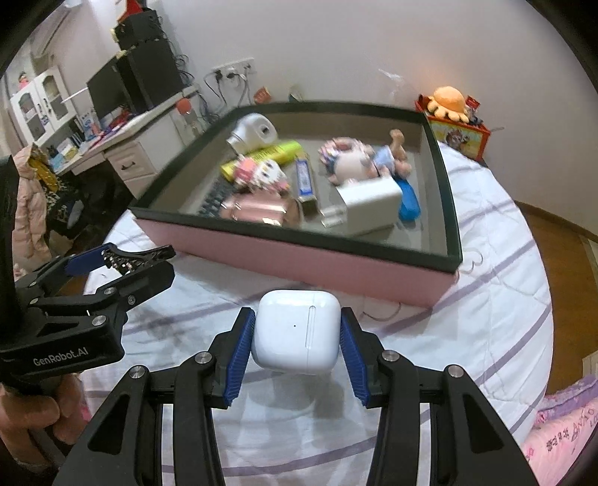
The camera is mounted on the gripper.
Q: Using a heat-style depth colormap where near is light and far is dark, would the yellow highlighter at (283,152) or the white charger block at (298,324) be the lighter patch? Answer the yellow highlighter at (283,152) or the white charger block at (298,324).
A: the white charger block
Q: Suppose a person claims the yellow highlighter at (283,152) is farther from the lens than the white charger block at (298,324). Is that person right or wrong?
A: right
